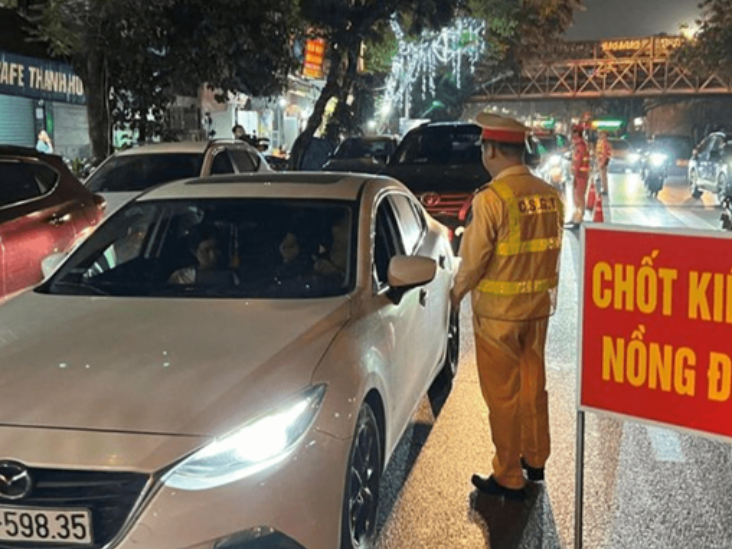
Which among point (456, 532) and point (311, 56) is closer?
point (456, 532)

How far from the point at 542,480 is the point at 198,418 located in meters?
2.34

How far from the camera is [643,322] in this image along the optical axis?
11.0 feet

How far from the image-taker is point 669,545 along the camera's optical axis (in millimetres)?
4020

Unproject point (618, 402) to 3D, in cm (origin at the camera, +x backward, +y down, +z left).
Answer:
(-347, 49, -97)

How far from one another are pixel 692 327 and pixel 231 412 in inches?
65.8

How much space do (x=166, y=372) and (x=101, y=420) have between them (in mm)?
347

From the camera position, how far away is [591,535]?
413 centimetres

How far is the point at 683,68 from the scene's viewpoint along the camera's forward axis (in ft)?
209

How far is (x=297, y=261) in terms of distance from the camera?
4442 millimetres

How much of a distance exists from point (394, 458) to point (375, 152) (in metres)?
16.5

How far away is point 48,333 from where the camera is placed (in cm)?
374

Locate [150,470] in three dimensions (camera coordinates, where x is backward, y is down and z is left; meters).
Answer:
(-2.91, 0.63, 0.70)

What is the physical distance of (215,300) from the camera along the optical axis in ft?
13.4

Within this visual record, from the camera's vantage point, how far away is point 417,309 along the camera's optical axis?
4844mm

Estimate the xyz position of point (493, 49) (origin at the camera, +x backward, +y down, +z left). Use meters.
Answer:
(-40.74, -10.33, -5.85)

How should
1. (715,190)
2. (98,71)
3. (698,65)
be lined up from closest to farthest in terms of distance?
1. (98,71)
2. (715,190)
3. (698,65)

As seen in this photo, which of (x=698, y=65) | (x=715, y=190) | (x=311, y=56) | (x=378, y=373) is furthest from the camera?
(x=698, y=65)

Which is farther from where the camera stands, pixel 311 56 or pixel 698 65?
pixel 698 65

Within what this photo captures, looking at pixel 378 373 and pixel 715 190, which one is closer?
pixel 378 373

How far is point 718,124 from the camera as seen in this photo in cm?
7579

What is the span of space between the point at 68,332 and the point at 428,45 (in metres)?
40.1

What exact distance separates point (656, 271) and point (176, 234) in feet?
8.57
